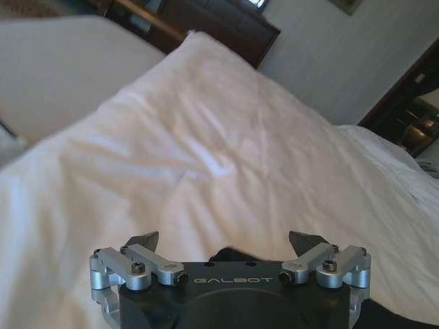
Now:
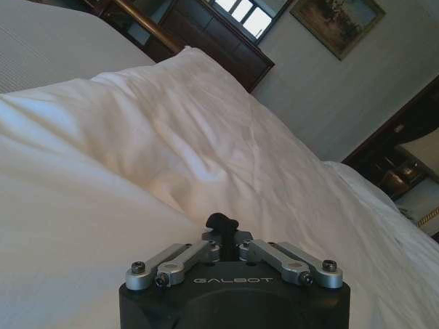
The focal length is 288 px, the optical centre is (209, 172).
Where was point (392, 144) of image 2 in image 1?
[412, 97]
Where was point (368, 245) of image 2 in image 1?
[377, 206]
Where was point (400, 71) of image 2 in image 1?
[417, 15]
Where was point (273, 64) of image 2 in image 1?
[279, 31]
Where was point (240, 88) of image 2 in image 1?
[247, 68]
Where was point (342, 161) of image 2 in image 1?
[361, 120]
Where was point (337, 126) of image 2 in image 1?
[353, 84]
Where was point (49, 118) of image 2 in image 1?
[100, 150]
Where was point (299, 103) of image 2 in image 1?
[311, 67]
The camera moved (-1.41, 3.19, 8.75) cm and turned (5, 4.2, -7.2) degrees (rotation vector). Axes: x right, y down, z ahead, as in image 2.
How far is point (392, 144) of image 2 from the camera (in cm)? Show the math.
In image 1: (412, 97)
Lens distortion: small
Without the rotation = (412, 97) rotated by (-5, -4.2, 7.2) degrees = (385, 149)
Parallax in x = 385 − 392 = -7 px, too small to triangulate
Depth by eye ≈ 340.9 cm
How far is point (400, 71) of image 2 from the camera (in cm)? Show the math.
In image 1: (417, 15)
Lens distortion: small
Without the rotation = (417, 15) rotated by (-5, -4.2, 7.2) degrees = (394, 76)
Parallax in x = 394 − 400 = -6 px, too small to triangulate
Depth by eye ≈ 326.0 cm
